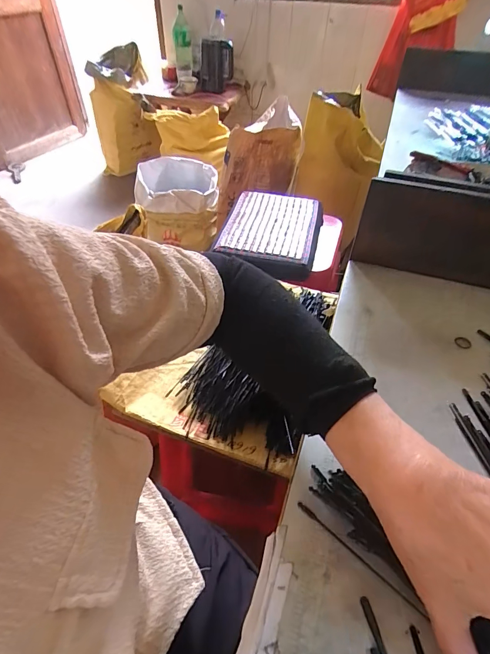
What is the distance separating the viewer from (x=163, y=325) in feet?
0.752

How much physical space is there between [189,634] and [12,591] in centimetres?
24.8

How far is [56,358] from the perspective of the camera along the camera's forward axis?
185mm

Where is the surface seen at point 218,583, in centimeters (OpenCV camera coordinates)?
(-2.9, 27.5, 37.6)

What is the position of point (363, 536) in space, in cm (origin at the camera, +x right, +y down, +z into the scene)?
(8.6, 15.2, 25.4)

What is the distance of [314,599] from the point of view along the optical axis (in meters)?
0.236

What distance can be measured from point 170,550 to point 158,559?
0.056 feet

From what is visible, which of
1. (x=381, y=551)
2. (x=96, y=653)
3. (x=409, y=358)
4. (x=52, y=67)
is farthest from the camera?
(x=52, y=67)

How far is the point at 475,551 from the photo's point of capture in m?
0.185

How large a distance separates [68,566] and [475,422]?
1.135 ft

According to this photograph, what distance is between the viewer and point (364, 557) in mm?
249

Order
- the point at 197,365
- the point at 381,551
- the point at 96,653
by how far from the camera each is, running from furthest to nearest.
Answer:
1. the point at 197,365
2. the point at 381,551
3. the point at 96,653

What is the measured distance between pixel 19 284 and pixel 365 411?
0.214 meters

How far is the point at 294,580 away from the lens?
0.244 m

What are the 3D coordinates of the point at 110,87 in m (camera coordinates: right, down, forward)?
(-0.653, -1.156, 1.694)

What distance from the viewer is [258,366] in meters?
0.295

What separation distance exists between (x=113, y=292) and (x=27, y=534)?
13.0cm

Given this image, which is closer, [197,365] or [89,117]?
[197,365]

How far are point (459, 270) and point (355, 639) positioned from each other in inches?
19.68

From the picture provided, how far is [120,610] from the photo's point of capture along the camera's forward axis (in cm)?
20.6

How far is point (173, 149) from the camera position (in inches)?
72.13

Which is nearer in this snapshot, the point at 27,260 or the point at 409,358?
the point at 27,260

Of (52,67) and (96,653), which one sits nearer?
(96,653)
